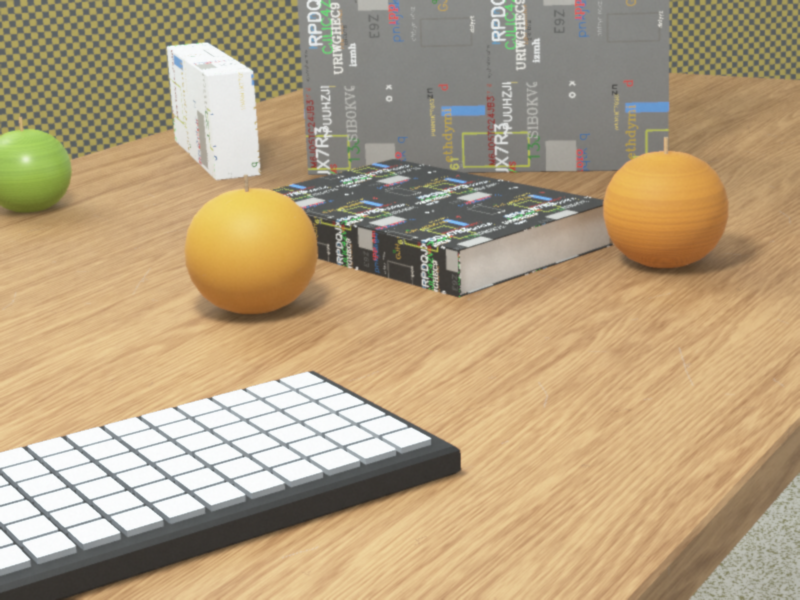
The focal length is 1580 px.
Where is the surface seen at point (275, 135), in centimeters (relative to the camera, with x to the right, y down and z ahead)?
(-11.4, -15.1, 144.9)

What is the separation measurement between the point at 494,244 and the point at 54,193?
0.39 m

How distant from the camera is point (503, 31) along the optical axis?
1236 millimetres

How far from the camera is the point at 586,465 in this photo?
720 millimetres

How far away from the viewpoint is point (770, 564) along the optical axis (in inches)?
79.24

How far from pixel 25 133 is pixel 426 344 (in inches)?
17.92

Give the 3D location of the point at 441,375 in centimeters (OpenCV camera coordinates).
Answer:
(2.2, 4.0, 83.9)

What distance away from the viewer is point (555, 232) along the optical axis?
1.02 m

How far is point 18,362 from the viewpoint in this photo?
34.96 inches

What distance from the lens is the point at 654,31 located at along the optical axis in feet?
4.01

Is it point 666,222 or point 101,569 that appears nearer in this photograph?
point 101,569

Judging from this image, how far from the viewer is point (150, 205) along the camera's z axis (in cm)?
121.9

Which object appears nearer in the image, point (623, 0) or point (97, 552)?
point (97, 552)

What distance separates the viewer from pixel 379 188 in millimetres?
1113

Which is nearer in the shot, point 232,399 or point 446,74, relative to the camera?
point 232,399

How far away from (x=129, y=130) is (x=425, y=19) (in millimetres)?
3242

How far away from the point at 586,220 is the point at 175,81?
0.51 m
